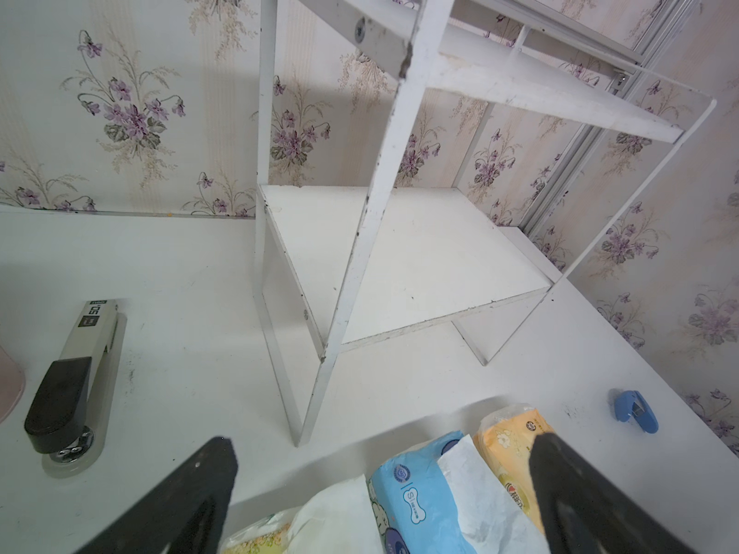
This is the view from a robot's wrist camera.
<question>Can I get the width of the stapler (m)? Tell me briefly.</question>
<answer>I'd estimate 0.060 metres.</answer>
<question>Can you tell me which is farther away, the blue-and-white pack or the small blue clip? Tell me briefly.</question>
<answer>The small blue clip is the farther one.</answer>
